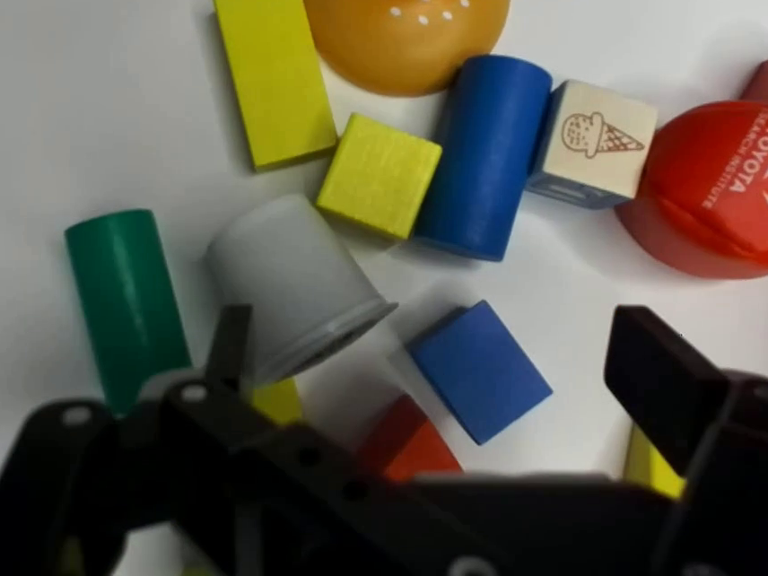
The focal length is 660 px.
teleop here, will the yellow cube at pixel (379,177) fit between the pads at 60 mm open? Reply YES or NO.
YES.
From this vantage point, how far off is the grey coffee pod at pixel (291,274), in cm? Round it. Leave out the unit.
18
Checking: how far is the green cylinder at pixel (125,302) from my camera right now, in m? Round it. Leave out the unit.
0.20
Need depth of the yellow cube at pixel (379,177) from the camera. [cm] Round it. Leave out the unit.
21
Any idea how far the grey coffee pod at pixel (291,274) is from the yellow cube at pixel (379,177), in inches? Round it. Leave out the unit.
2
